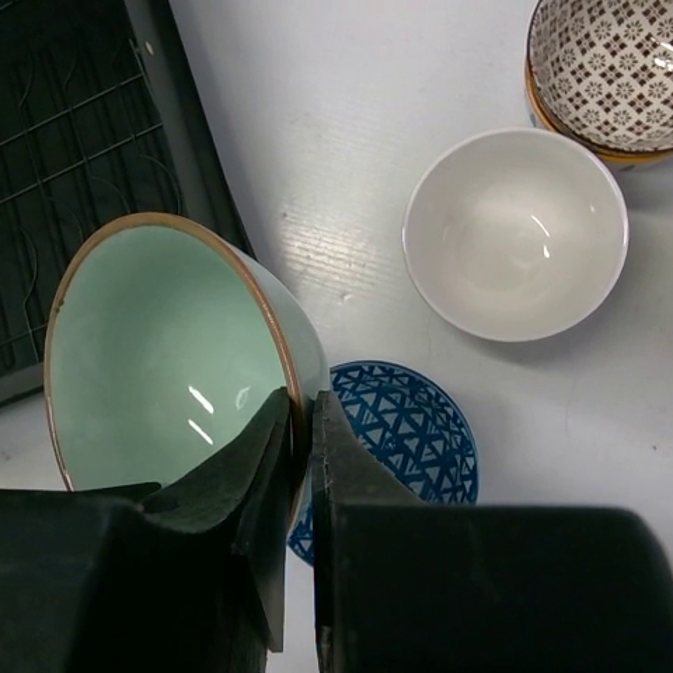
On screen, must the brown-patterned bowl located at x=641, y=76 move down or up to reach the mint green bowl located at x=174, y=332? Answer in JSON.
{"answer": "down"}

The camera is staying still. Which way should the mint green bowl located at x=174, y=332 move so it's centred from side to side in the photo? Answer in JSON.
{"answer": "right"}

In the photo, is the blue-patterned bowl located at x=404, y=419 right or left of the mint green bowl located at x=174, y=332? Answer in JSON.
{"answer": "right"}

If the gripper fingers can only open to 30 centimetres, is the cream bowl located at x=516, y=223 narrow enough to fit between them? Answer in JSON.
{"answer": true}

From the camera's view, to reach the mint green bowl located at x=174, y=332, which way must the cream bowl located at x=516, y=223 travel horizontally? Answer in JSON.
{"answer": "left"}

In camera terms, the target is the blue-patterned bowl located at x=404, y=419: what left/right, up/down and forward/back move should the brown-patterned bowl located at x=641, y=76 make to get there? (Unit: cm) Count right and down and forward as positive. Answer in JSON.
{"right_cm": -14.4, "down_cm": 19.9, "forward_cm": -2.3}

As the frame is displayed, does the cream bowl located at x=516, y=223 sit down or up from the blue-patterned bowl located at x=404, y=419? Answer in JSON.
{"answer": "up"}

